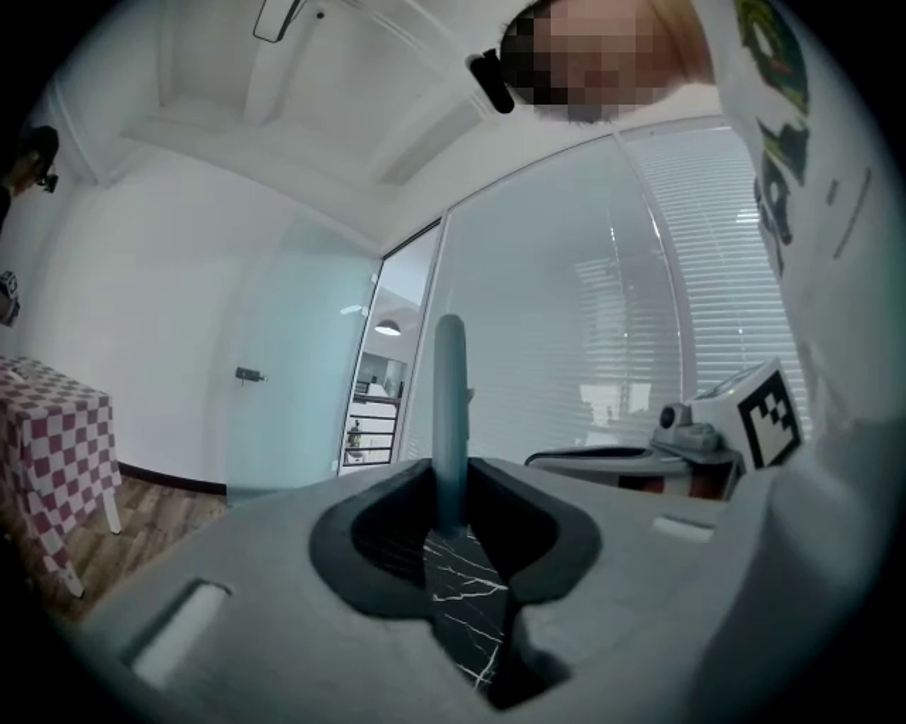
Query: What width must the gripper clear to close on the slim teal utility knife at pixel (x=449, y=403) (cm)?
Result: It's about 1.7 centimeters across.
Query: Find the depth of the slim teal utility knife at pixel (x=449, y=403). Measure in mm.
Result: Approximately 107 millimeters.
